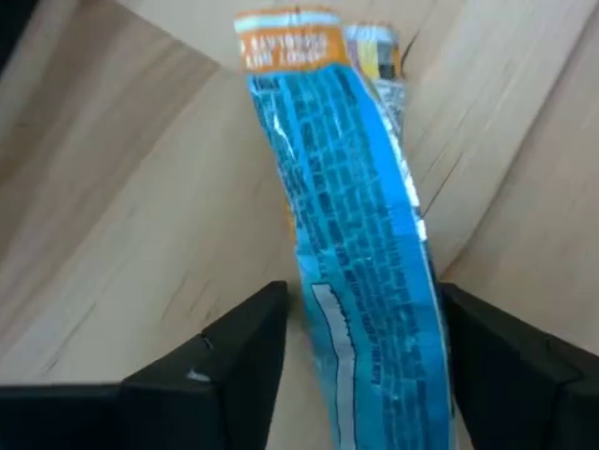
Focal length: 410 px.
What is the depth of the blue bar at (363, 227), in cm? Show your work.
Actual size ~ 2.6 cm
Endpoints: (294, 244), (419, 214)
Size in the image = sqrt((419 - 294)**2 + (244 - 214)**2) = 129 px
Distance = focal length * actual size / size in the image = 410 * 2.6 / 129 = 8.3 cm
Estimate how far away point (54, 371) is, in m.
0.108
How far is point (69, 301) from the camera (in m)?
0.106
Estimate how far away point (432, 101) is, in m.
0.105
